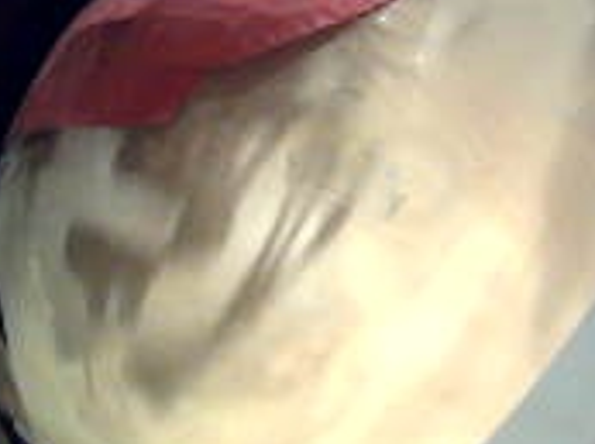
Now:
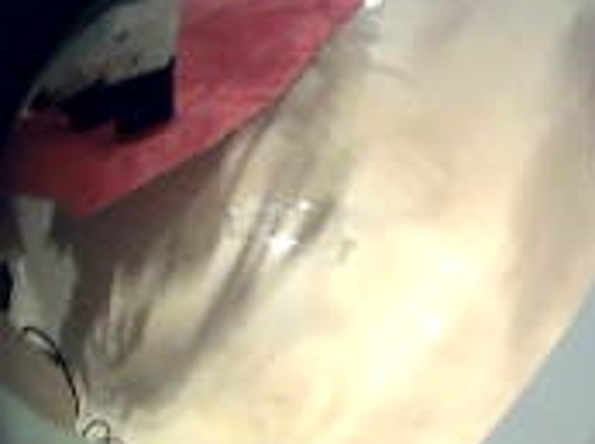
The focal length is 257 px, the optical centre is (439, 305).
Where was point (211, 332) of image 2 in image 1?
[242, 302]
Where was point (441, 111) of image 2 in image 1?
[472, 99]
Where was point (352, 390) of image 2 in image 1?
[375, 368]
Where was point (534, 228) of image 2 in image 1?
[556, 216]
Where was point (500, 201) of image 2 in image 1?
[524, 187]
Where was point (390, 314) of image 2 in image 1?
[416, 293]
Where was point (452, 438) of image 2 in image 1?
[467, 424]
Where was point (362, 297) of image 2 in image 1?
[392, 274]
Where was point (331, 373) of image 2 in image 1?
[357, 349]
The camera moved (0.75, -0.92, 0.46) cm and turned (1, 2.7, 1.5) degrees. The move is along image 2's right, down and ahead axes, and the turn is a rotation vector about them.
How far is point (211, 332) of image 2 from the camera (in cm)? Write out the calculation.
Same point in image 1: (242, 302)
Lens distortion: too large to triangulate
Depth: about 9.2 cm
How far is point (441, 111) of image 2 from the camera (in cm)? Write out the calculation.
Same point in image 1: (472, 99)
Lens distortion: too large to triangulate
Depth: about 10.6 cm
